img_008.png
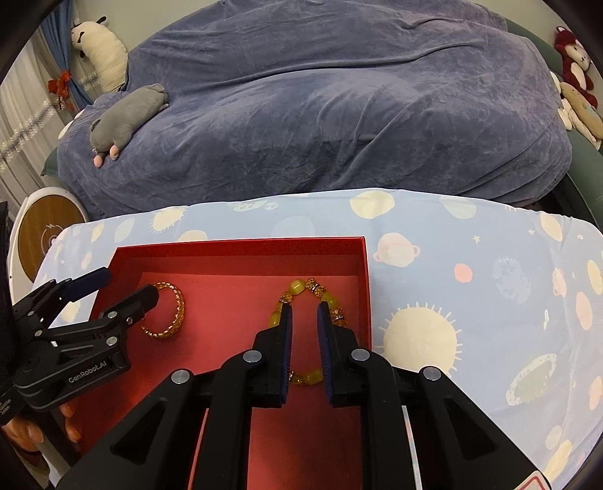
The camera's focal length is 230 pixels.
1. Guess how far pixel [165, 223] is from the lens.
About 264 mm from the camera.
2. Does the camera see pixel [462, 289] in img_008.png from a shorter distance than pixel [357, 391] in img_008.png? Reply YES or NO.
NO.
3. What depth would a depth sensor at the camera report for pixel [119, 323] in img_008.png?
Close to 103 mm.
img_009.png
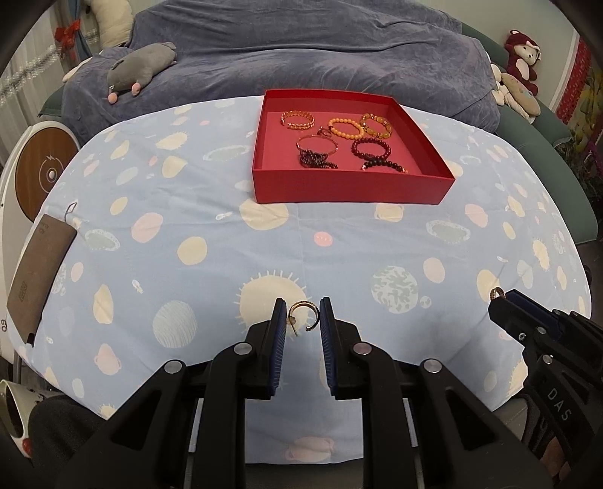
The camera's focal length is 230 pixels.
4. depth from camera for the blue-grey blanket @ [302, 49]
The camera is 828 mm from the blue-grey blanket @ [302, 49].
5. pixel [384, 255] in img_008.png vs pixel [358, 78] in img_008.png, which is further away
Pixel [358, 78] in img_008.png is further away.
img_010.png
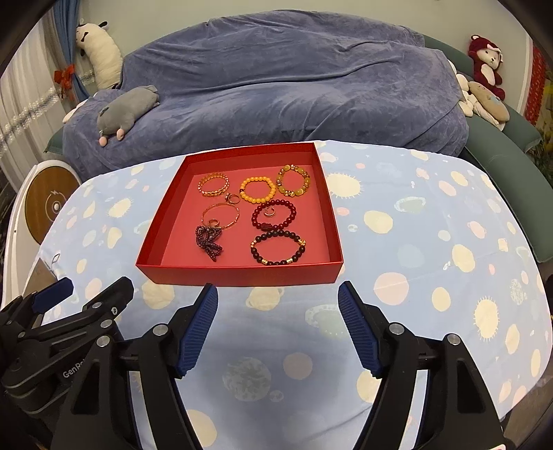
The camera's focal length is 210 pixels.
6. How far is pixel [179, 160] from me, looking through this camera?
Its depth is about 450 mm.
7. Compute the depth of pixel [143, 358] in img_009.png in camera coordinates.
It's 162 mm away.
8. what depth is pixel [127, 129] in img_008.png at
The camera is 637 mm from pixel [127, 129] in img_008.png.
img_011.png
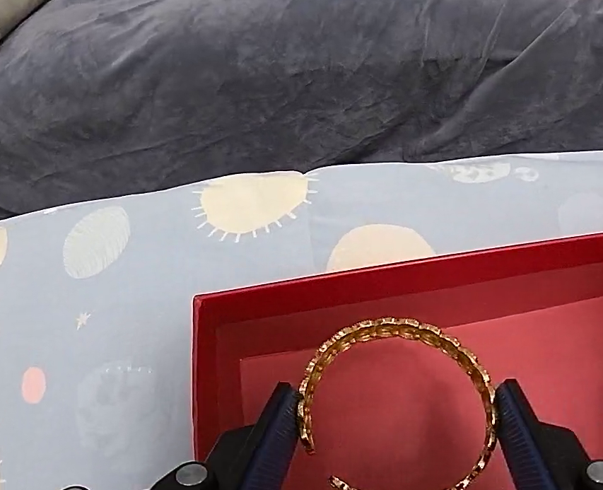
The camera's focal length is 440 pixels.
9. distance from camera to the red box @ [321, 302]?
148 mm or so.
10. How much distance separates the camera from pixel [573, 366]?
It's roughly 146 mm from the lens.
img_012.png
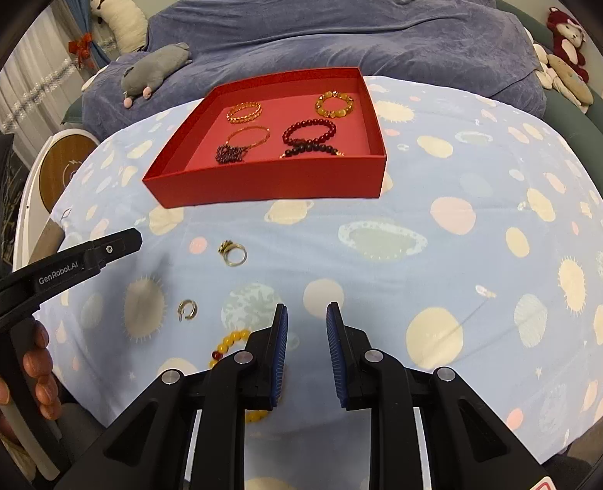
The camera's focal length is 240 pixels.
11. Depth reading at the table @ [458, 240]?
I'd estimate 176 mm.
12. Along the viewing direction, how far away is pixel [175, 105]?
I'd estimate 779 mm.
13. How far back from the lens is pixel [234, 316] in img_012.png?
175 mm, roughly.
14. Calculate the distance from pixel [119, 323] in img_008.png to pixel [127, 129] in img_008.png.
It's about 965 mm.
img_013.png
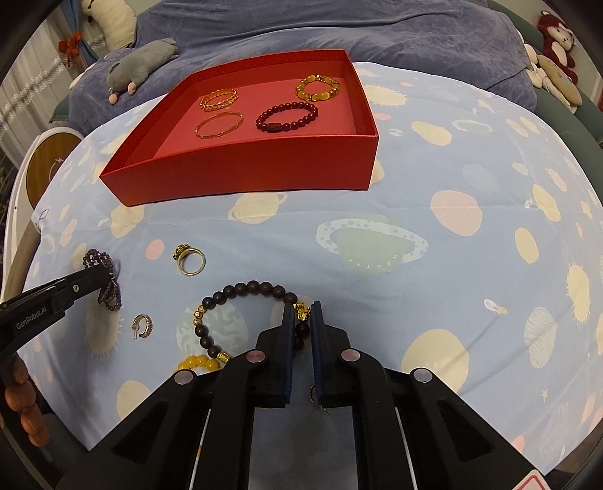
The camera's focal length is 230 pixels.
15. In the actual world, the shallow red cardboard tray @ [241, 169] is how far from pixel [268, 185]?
Somewhere around 25 mm.
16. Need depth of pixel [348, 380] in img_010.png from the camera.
Around 173 mm.
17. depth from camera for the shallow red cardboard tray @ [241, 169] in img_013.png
Looks like 152 mm.
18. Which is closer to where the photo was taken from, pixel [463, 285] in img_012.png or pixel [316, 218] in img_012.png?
Pixel [463, 285] in img_012.png is nearer.
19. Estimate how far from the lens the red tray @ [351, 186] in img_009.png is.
It's roughly 243 mm from the lens.
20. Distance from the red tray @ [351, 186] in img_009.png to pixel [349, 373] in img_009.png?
Approximately 207 mm.
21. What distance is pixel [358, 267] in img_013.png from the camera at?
It's about 140 mm away.
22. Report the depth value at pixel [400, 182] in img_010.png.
Looks like 349 mm.
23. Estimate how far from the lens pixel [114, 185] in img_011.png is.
Around 707 mm.
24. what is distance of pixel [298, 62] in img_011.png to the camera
About 563 mm from the camera.
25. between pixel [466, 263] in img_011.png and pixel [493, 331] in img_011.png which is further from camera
It's pixel [493, 331] in img_011.png.
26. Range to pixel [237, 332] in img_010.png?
About 216 mm.
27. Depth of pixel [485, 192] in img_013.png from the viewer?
Pixel [485, 192] in img_013.png sits about 156 mm away.
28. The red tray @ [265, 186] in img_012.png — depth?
That's 210 mm.
